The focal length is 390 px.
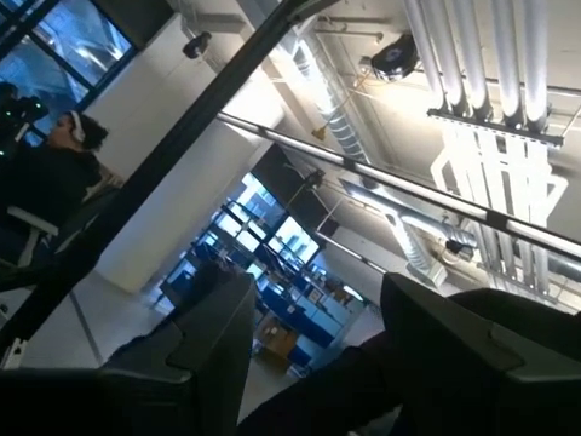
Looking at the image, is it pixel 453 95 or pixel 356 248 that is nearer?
pixel 453 95

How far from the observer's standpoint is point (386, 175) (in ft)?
9.405

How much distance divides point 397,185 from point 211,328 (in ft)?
9.261

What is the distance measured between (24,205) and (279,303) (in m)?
3.711

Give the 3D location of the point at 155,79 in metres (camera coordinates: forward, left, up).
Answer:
(4.320, 1.488, 1.529)

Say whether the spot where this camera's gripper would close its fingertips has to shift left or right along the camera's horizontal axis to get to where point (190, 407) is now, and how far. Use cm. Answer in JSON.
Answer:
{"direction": "left", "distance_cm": 2.3}

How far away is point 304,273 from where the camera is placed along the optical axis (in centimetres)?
527.2

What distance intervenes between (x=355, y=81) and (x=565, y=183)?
1.773 metres

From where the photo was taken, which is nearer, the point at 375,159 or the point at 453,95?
the point at 453,95

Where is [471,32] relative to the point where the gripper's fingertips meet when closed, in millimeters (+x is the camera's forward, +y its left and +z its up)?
(1648, -804, 855)

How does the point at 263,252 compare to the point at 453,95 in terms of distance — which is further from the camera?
the point at 263,252

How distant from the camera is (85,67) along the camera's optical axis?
3.970m

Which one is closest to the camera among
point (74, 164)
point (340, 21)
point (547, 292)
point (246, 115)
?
point (74, 164)

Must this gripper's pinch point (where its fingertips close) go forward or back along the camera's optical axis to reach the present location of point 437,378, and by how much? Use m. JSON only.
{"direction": "back", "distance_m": 0.034}

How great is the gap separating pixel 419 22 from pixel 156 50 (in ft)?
10.848

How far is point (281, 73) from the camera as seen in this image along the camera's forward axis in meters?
3.654

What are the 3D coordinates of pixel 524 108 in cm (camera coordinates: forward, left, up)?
(193.7, -116.2, 54.3)

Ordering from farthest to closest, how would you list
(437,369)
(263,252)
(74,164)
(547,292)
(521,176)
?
1. (263,252)
2. (547,292)
3. (521,176)
4. (74,164)
5. (437,369)

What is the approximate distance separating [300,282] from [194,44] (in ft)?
10.393

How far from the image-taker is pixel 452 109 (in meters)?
2.258

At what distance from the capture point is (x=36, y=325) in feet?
2.038

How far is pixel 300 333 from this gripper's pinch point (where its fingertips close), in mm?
5327

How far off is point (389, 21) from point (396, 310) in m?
2.987

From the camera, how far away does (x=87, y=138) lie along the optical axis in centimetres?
210.4

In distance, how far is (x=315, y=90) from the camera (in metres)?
3.281

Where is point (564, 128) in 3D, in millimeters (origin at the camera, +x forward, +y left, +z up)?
(2117, -1489, 483)

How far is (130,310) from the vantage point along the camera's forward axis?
13.572 ft
